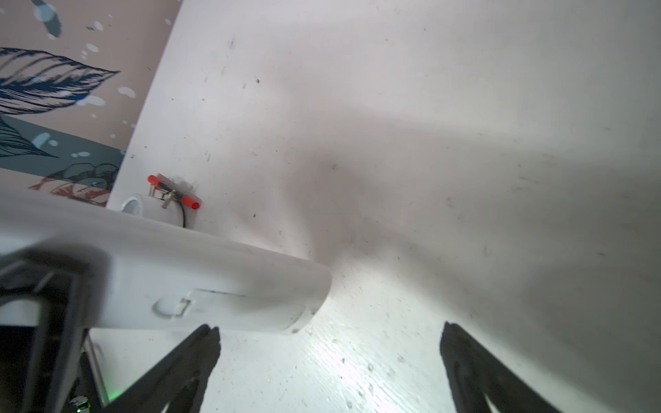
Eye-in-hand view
> Is the battery cover at pixel <246, 307> within a 100 millimetres straight-line reach from the fingertips of the gripper? Write 1 for yes and 0 for no.
1
> To narrow the gap to the remote control at pixel <200, 282>, which vertical direction should the gripper move in the picture?
Up
> Quick one: is the gripper right or left of the remote control at pixel <200, 282> in the frame?
Right
